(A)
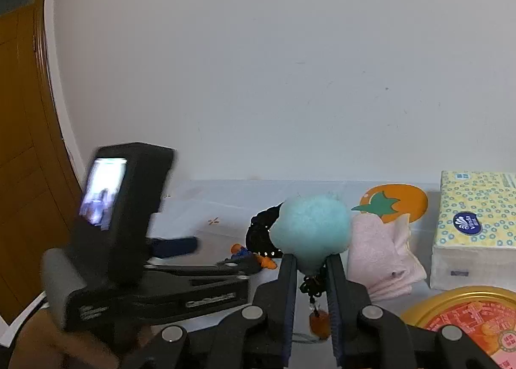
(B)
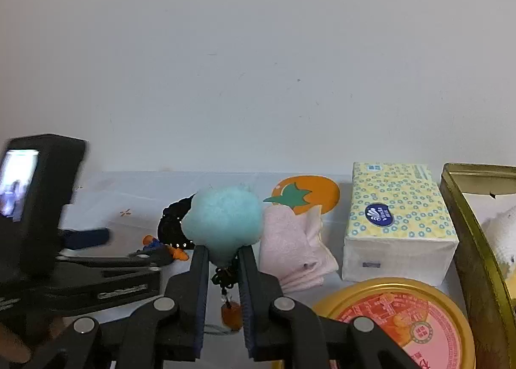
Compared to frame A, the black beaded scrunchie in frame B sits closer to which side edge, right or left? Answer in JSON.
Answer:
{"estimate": "left"}
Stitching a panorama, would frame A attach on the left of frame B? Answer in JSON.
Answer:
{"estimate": "yes"}
